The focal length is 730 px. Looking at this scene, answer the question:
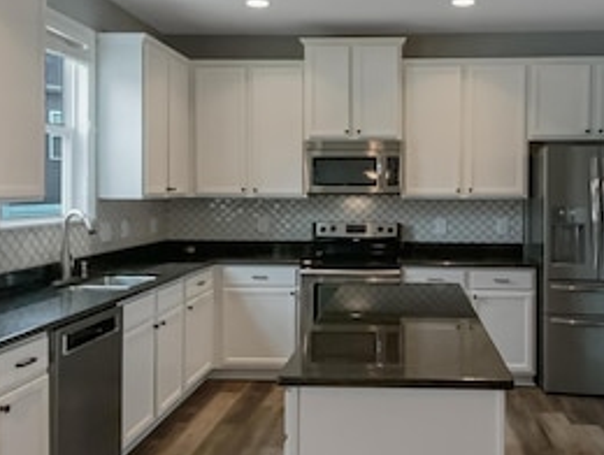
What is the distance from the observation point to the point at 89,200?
15.5 ft

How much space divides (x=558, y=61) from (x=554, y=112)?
1.25 ft

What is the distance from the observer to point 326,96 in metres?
5.49

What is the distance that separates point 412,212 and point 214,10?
212cm

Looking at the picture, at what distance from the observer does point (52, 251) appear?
14.0 ft

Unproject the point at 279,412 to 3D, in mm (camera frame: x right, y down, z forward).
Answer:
(-120, 1177, 4699)

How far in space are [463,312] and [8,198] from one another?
6.38 ft

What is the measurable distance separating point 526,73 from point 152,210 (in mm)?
3023

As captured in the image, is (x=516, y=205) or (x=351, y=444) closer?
(x=351, y=444)

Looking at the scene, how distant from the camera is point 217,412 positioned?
4.74 m

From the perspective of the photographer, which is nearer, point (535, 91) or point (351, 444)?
point (351, 444)

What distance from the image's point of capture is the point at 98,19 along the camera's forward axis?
4844 millimetres

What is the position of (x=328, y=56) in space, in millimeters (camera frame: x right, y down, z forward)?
(222, -1270, 5483)

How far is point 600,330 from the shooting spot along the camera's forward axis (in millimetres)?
4811

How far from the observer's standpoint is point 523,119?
5.37m

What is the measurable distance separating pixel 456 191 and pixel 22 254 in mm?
3034

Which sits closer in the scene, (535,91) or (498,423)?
(498,423)

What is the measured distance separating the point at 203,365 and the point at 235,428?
2.85ft

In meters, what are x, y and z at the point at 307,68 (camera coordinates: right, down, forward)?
(0.07, -1.19, 5.51)

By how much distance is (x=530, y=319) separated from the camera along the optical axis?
5.14 metres

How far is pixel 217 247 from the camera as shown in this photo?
6.04 meters
